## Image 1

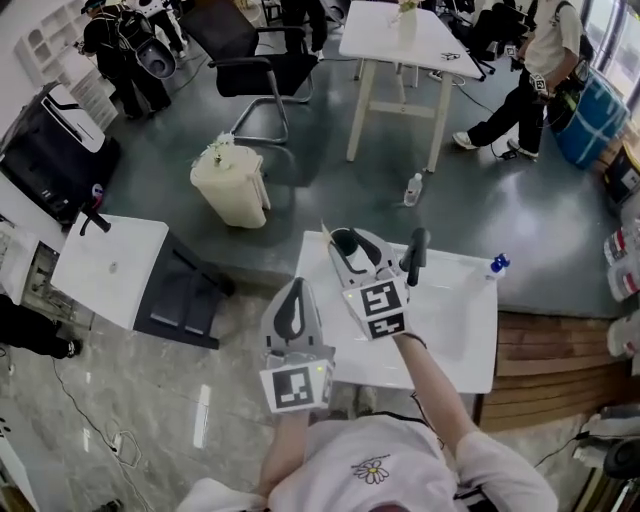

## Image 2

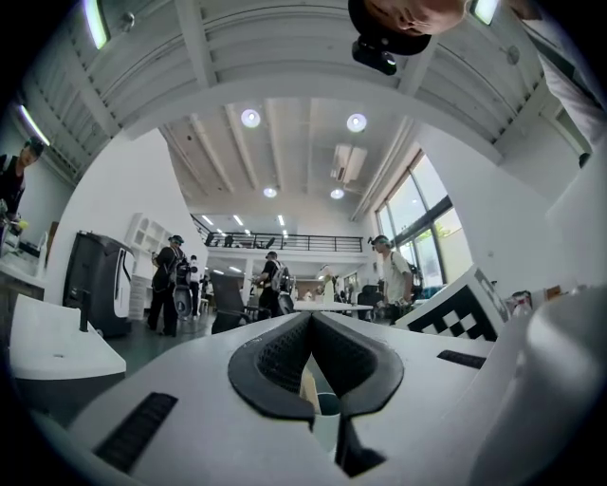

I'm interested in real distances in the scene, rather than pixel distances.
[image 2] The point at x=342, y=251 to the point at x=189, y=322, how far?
5.78 meters
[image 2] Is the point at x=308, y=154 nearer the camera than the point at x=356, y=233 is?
Yes
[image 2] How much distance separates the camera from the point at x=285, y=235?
6.27 meters
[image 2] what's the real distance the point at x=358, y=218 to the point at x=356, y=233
0.80 meters
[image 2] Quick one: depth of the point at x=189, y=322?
2.44 meters
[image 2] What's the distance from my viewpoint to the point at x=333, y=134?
4.11 meters
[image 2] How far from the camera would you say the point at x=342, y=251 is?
6.12 meters
